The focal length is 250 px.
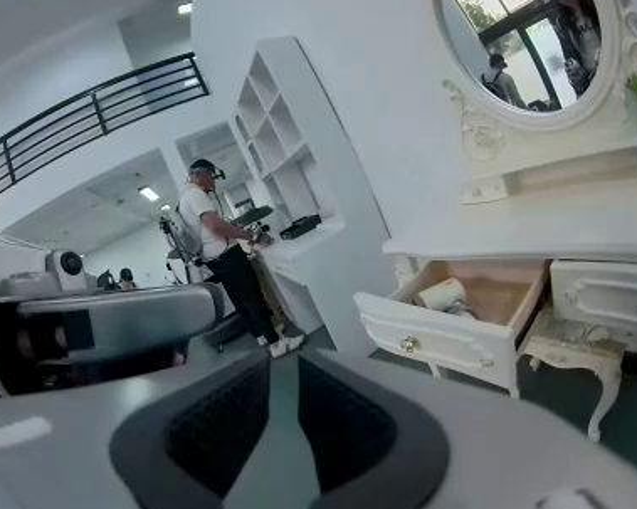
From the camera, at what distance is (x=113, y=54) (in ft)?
7.378

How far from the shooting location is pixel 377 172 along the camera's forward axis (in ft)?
4.174

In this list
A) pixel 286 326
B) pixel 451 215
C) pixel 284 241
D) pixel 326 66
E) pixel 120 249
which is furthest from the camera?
pixel 120 249

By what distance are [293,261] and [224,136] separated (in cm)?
293.9

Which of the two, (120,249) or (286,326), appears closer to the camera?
(286,326)

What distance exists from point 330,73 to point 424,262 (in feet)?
3.432

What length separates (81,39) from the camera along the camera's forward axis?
195.2cm

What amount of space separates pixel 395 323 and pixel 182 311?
1.630ft

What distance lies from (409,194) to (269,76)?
108.5cm

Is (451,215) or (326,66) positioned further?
(326,66)

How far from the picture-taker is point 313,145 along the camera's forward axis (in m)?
1.238

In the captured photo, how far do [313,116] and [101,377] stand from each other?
138.2cm

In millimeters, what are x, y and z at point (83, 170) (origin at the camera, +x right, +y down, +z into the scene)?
(-2848, -964, 2178)

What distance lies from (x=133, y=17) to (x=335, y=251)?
15.763ft

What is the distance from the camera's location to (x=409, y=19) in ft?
2.100

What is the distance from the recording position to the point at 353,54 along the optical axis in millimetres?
926

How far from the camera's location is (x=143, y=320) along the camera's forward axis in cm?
9.7

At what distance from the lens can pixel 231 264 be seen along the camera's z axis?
1.814 metres

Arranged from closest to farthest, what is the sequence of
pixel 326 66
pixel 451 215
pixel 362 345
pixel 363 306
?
pixel 363 306
pixel 451 215
pixel 326 66
pixel 362 345

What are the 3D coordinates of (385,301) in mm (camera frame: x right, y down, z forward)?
(156, 109, 586)

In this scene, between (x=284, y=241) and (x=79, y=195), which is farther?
(x=79, y=195)

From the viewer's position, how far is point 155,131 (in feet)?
8.174

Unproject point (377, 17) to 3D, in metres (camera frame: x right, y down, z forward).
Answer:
(0.258, -0.884, 0.720)
